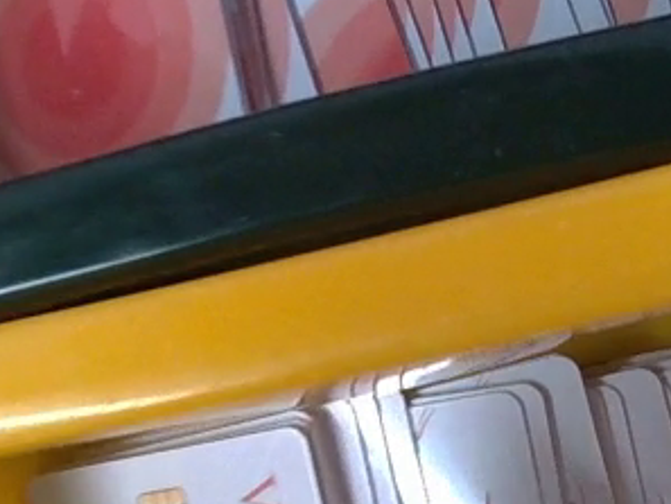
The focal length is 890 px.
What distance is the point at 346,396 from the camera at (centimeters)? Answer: 12.9
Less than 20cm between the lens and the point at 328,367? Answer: yes
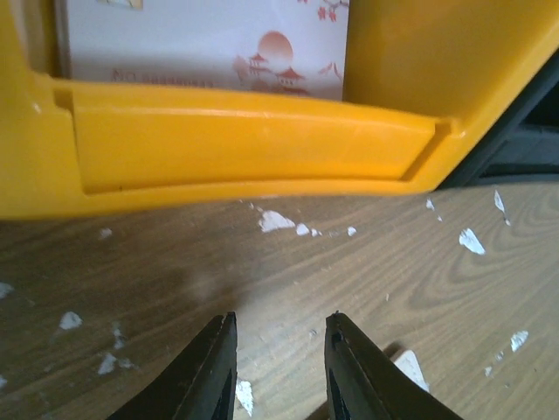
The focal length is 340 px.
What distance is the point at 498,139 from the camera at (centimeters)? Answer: 10.9
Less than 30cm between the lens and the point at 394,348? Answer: yes
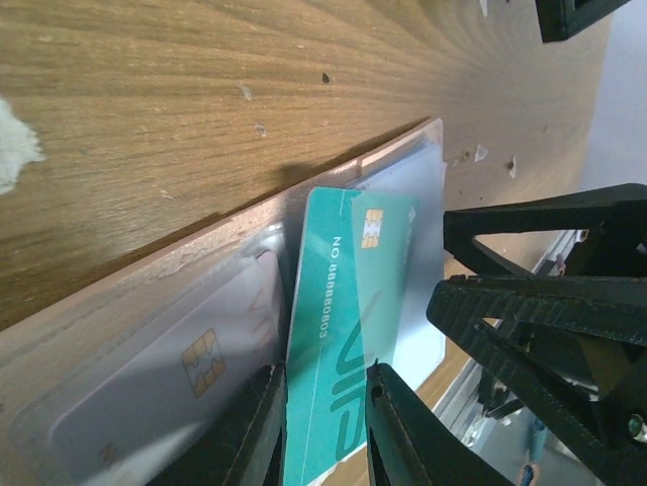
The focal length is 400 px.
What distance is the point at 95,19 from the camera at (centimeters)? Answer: 5.7
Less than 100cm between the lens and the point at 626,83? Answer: yes
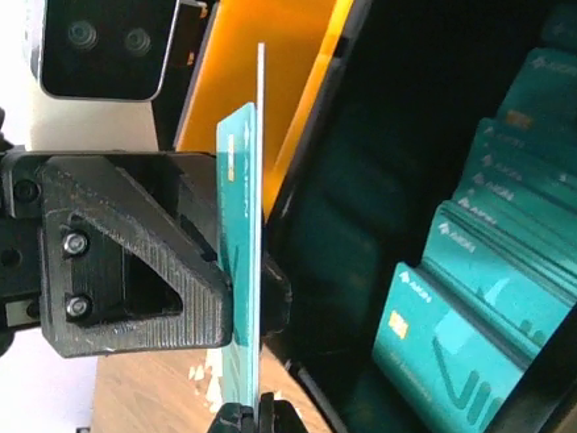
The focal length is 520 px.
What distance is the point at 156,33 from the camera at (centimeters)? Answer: 17.0
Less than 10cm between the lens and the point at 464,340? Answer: no
